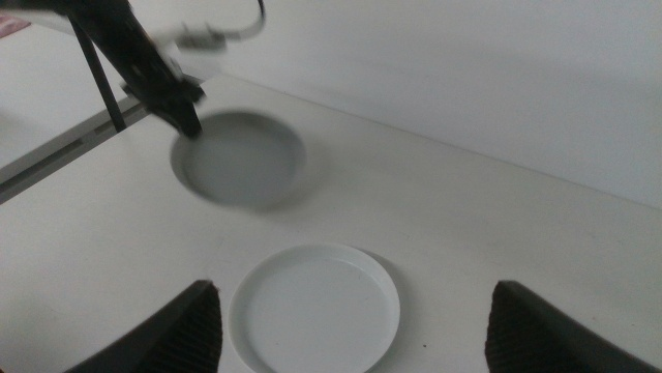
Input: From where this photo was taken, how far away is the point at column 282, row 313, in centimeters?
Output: 51.9 cm
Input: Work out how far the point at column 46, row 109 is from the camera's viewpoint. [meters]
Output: 0.891 m
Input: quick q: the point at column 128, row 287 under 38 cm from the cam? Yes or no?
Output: no
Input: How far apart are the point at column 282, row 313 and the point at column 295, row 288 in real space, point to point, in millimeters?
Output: 35 mm
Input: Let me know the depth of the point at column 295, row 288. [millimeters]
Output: 544 mm
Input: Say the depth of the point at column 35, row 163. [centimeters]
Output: 79.9 cm
